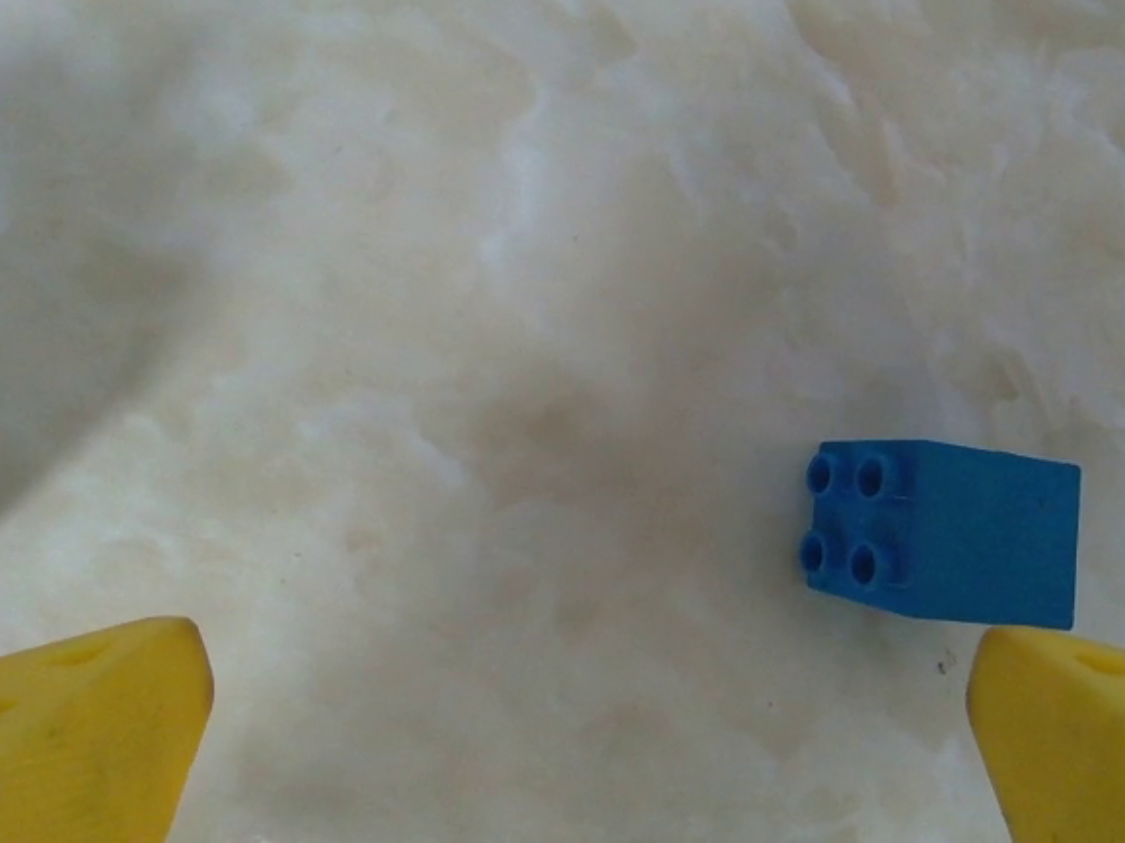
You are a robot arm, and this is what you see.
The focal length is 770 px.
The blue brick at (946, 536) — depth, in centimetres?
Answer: About 13.7 centimetres.
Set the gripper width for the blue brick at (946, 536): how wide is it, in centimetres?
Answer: Somewhere near 3.1 centimetres.
